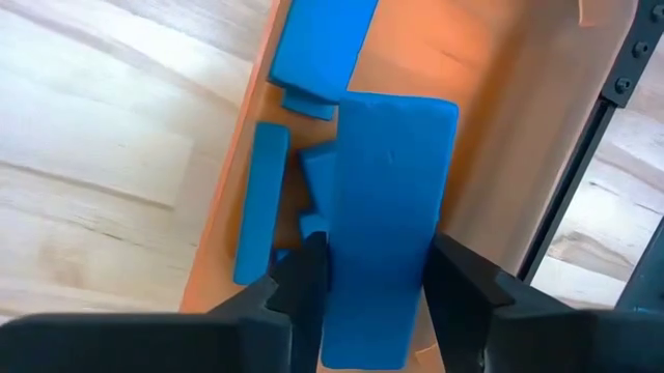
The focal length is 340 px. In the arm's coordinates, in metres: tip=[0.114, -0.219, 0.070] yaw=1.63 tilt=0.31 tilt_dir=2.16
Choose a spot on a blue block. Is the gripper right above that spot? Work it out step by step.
Blue block: at (386, 224)
Where the gripper would land: (368, 245)
Error right in the image: about -0.002 m
Error up in the image: about 0.013 m
Image right, in the arm's axes = (cos(yaw), sin(yaw)) = (cos(1.63), sin(1.63)) = (-0.059, 0.998)
Image up, in the arm's axes = (-sin(yaw), cos(yaw)) = (-0.998, -0.059)
Move = error right * image right + error up * image up = -0.002 * (-0.059, 0.998) + 0.013 * (-0.998, -0.059) = (-0.013, -0.003) m
Target = tip + move = (0.114, -0.219) + (-0.013, -0.003) = (0.101, -0.222) m
Length of the move = sqrt((-0.013)^2 + (-0.003)^2) = 0.013 m
Lined up (within 0.02 m)? 0.013 < 0.02, so yes
